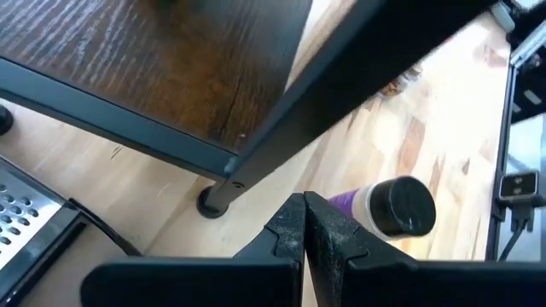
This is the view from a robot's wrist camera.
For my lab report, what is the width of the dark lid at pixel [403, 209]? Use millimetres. roughly 47 mm
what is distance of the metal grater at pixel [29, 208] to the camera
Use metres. Looks like 0.167 m.
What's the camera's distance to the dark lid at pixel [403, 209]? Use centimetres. Around 19.2 cm.
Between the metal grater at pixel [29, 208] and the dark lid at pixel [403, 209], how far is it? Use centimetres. approx 24.1 cm
